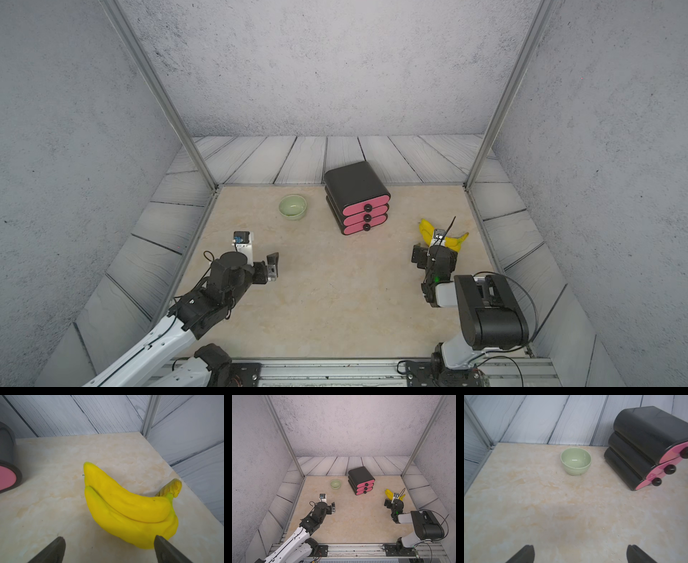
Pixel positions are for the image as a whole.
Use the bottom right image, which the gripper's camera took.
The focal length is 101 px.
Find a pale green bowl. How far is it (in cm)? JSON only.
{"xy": [574, 471], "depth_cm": 35.4}
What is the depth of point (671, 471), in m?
0.292
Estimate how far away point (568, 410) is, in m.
0.405
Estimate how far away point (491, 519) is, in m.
0.273
